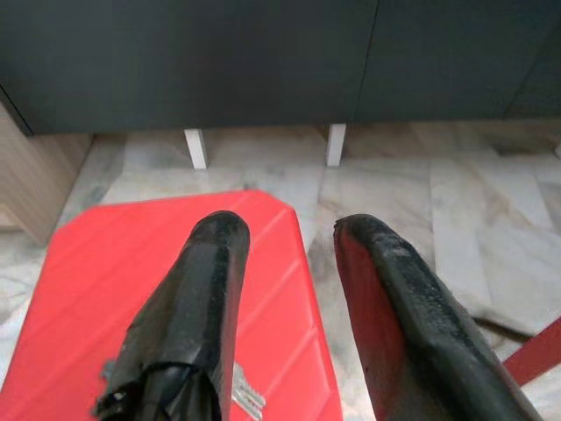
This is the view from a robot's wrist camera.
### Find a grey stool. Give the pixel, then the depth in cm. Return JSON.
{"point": null, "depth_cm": null}

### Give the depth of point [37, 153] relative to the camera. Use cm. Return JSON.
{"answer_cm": 86}

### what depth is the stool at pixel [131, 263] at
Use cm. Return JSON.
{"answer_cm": 35}

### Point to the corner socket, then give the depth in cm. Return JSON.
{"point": null, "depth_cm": null}

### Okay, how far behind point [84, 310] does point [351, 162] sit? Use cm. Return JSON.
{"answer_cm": 77}

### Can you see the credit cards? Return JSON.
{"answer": false}

